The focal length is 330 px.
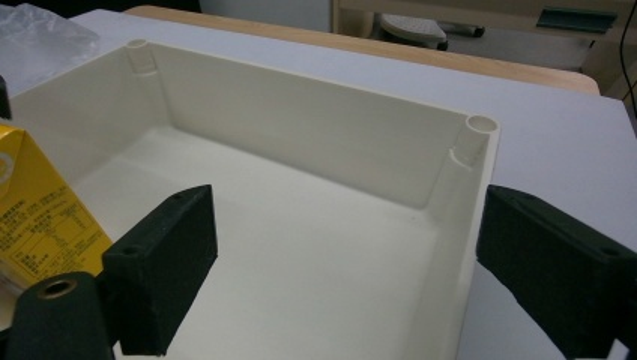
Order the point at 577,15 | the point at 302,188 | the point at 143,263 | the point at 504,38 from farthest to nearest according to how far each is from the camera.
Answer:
the point at 504,38 → the point at 577,15 → the point at 302,188 → the point at 143,263

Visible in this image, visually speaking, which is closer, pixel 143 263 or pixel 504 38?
pixel 143 263

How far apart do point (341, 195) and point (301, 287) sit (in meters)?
0.08

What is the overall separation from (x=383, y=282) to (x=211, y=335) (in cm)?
10.3

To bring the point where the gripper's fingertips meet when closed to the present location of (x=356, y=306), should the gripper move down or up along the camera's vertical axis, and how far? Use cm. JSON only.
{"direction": "down", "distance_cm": 6.6}

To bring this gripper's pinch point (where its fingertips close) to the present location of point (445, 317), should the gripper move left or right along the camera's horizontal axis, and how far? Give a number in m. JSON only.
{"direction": "right", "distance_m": 0.035}

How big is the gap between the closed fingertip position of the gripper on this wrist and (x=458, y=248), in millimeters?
61

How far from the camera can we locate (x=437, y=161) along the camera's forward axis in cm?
21.1

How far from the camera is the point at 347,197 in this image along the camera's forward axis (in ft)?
0.81

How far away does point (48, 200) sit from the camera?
0.509 ft

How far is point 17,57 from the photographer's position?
37.8cm

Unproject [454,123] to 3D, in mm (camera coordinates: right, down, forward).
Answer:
(81, -33, 194)

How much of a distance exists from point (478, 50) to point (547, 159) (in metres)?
1.78

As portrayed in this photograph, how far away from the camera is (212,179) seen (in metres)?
0.27

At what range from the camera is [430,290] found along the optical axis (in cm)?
16.7

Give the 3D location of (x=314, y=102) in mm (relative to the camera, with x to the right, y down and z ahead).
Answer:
(-2, -54, 231)

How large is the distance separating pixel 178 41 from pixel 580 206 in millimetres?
514

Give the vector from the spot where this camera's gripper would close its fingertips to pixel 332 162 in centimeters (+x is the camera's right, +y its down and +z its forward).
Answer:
(0.2, -2.0, 13.9)

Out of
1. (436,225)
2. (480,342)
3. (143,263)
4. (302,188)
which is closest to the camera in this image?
(143,263)

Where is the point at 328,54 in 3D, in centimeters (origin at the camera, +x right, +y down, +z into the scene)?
(1.3, -16.4, 42.7)

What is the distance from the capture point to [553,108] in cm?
32.7

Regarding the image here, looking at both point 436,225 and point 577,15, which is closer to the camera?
point 436,225

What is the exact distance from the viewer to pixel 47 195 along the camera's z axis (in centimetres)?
15.4

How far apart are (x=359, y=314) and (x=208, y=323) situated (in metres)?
0.09

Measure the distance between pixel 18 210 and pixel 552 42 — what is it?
7.697 ft

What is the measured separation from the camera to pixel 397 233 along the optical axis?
0.22 meters

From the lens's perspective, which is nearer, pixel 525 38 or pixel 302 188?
pixel 302 188
